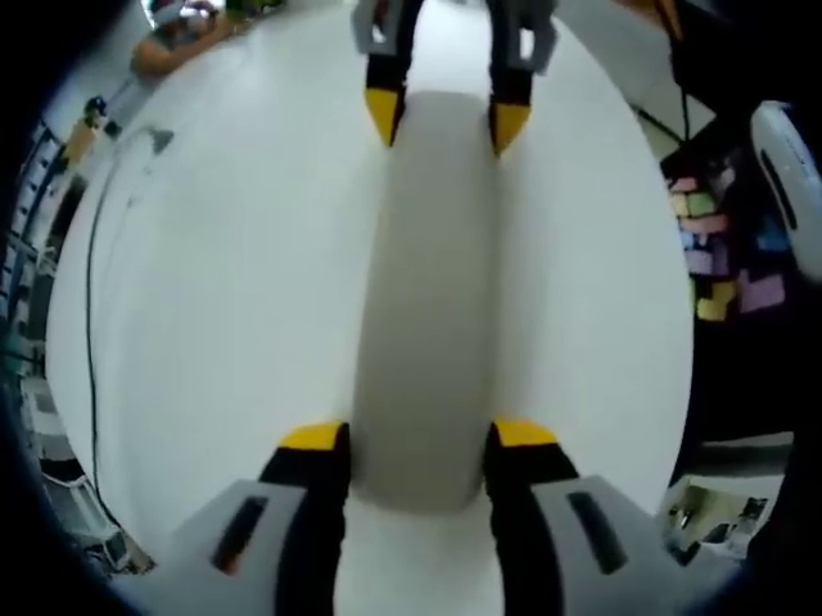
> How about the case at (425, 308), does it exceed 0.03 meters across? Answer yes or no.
Yes.
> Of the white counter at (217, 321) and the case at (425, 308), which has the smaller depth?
The case.
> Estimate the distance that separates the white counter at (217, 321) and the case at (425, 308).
Roughly 12.9 centimeters.
